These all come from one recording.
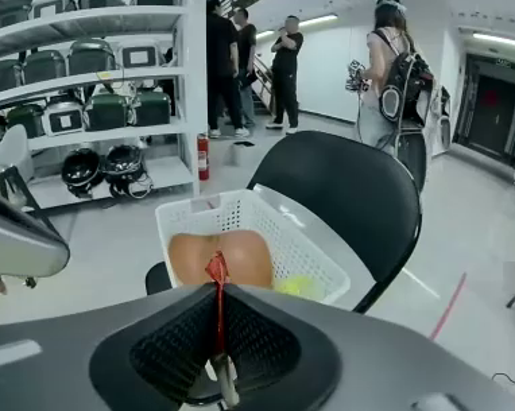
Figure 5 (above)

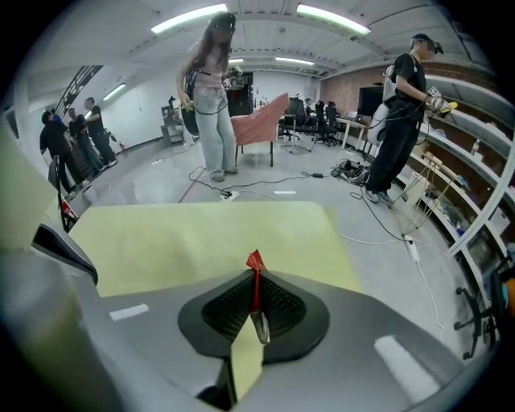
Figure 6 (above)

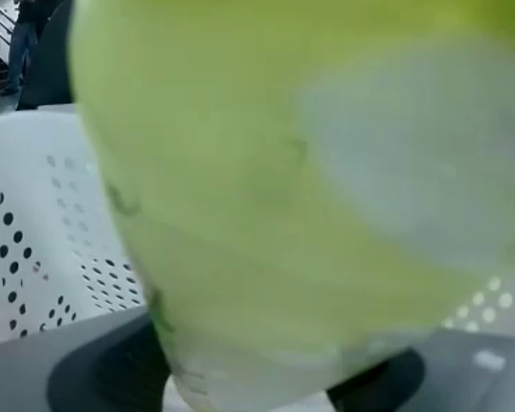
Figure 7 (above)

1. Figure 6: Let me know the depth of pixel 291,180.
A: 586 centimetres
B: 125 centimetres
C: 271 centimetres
B
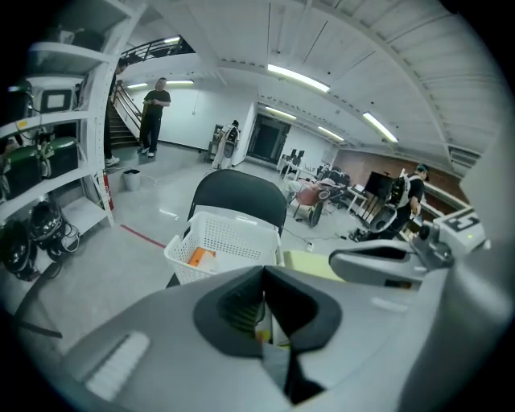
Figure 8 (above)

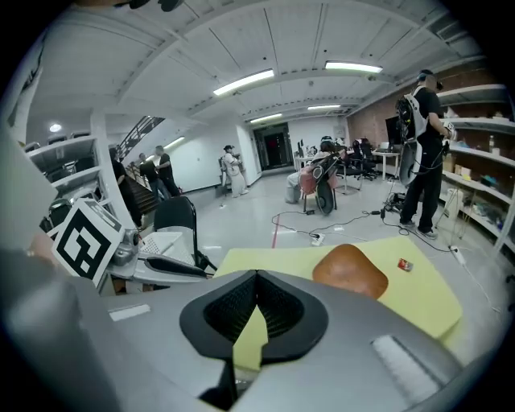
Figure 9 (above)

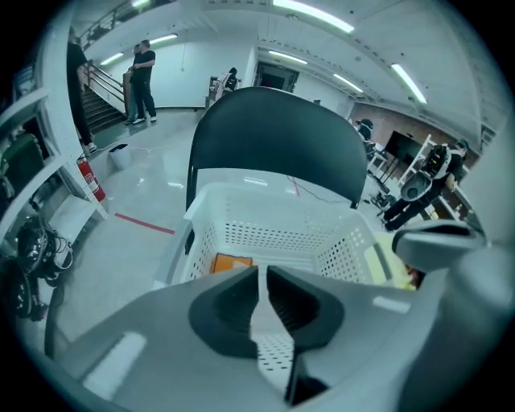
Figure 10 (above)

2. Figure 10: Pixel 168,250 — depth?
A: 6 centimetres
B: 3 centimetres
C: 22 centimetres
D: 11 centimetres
D
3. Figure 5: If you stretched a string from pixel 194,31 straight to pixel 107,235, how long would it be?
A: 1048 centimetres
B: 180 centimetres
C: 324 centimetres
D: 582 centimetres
B
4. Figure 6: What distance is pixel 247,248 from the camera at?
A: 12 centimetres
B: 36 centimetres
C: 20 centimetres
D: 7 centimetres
C
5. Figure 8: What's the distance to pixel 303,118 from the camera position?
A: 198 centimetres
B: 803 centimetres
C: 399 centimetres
C
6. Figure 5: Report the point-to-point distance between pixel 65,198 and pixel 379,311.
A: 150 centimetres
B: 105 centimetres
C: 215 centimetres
C
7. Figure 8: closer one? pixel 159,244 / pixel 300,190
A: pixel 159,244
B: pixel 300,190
A
